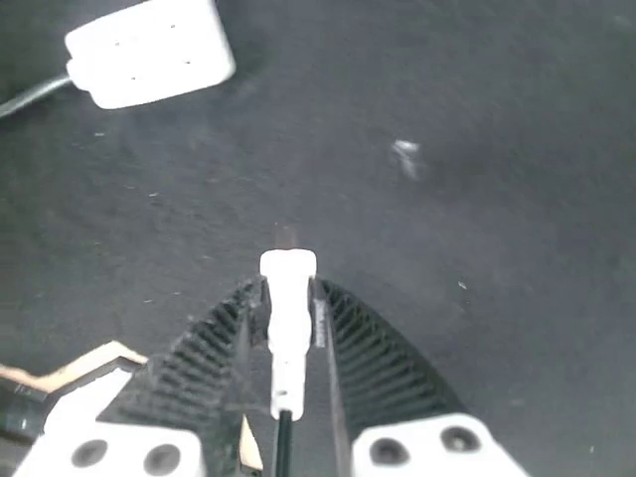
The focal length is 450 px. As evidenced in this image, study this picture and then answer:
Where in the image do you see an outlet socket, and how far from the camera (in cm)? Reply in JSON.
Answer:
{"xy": [150, 55], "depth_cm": 16.0}

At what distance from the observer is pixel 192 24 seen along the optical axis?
0.507 feet

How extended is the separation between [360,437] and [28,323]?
226 millimetres

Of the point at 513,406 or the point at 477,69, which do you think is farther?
the point at 513,406

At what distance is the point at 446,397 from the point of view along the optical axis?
0.087 meters

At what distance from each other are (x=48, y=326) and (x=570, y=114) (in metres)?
0.267

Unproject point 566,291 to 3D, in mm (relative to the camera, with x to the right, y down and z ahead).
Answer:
(121, 28, 215)

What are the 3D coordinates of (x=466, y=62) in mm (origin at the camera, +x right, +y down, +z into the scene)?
(59, -65, 173)

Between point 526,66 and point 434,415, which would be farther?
point 526,66

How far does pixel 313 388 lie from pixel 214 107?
155 mm

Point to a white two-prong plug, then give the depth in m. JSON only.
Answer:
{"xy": [286, 271], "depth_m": 0.128}

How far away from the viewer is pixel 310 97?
181mm

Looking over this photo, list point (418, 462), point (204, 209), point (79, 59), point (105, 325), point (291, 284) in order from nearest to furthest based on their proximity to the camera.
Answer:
point (418, 462), point (291, 284), point (79, 59), point (204, 209), point (105, 325)

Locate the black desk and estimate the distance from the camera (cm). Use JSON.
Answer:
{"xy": [477, 179], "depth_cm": 19.3}

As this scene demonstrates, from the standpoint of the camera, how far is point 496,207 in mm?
198

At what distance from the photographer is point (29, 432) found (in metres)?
0.273

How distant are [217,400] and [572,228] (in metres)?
0.180

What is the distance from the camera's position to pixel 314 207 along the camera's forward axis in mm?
201

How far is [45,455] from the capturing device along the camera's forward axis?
0.239 feet

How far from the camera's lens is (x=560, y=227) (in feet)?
0.662
